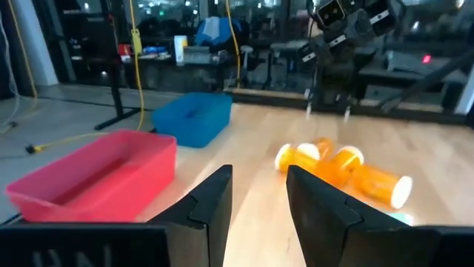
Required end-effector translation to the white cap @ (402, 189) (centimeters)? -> right: 22.0 cm / down: 12.9 cm / forward: 19.4 cm
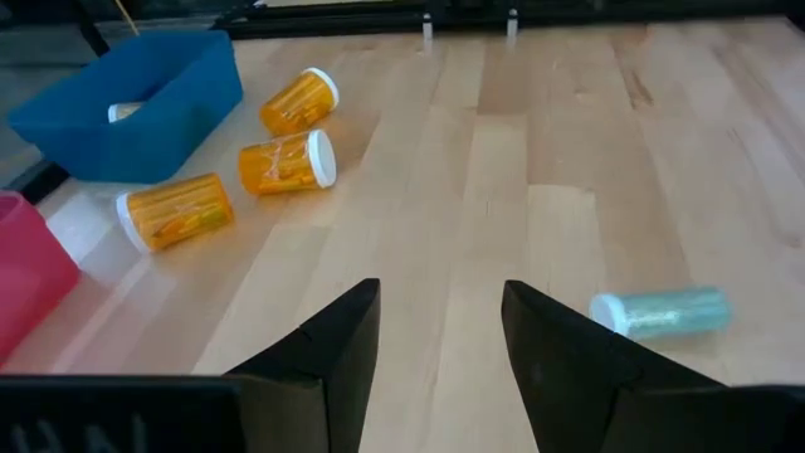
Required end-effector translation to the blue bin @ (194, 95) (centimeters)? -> left: 21.5 cm / up: 4.7 cm / forward: 31.4 cm
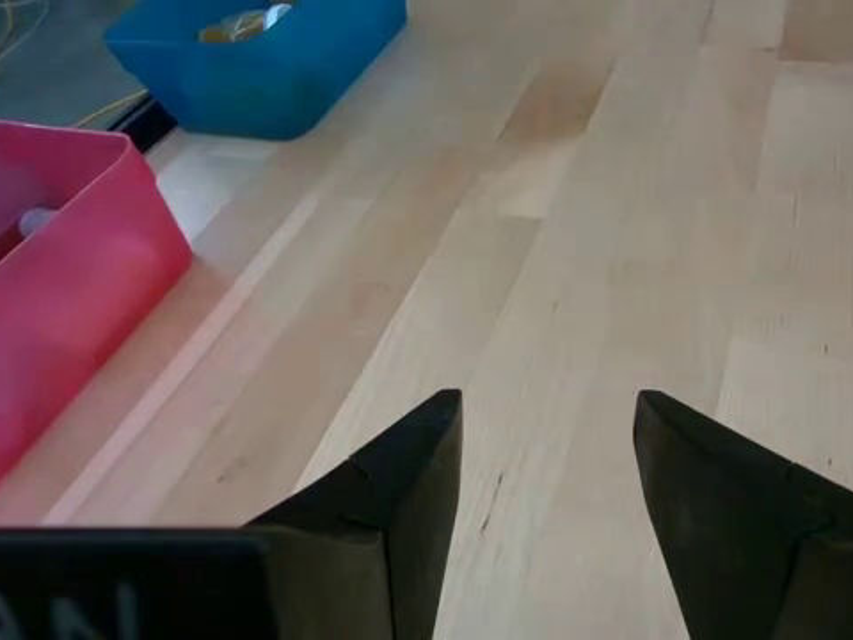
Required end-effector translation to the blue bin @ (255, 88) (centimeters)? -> left: 15.5 cm / up: 7.4 cm / forward: 27.4 cm
